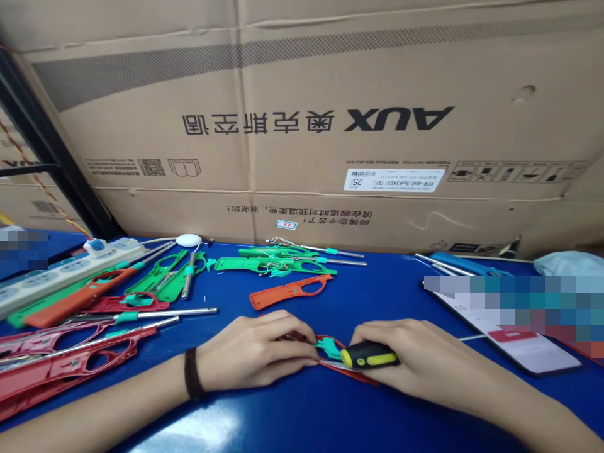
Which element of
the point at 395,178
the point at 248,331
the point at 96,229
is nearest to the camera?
the point at 248,331

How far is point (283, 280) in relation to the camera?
357mm

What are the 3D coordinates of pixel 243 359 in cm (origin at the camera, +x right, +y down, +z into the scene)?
(-5.4, 16.1, 17.8)

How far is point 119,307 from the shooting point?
0.264 meters

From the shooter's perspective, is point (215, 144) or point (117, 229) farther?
point (117, 229)

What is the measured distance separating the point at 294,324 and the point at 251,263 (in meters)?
0.191

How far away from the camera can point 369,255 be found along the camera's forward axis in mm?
464

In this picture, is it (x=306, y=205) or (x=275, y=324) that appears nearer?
(x=275, y=324)

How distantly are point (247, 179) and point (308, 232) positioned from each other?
193 millimetres

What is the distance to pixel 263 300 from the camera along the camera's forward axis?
0.308 m

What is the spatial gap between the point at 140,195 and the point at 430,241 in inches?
24.75

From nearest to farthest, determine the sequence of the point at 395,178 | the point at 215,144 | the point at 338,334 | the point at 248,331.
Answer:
the point at 248,331
the point at 338,334
the point at 215,144
the point at 395,178

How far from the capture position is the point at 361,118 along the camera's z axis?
29.9cm

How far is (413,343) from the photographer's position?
7.22 inches

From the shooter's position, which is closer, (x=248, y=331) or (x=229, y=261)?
(x=248, y=331)

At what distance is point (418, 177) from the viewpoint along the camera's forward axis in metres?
0.357

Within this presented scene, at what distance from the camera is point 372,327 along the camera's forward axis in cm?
21.7

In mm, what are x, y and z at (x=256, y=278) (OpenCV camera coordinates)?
(-83, 124, 353)

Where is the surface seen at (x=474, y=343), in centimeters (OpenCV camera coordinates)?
(21.4, 19.5, 29.1)

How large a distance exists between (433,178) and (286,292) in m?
0.340

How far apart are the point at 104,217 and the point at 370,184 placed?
1.957ft

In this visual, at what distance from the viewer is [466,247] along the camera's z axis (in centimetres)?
47.5

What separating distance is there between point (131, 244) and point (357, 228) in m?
0.480
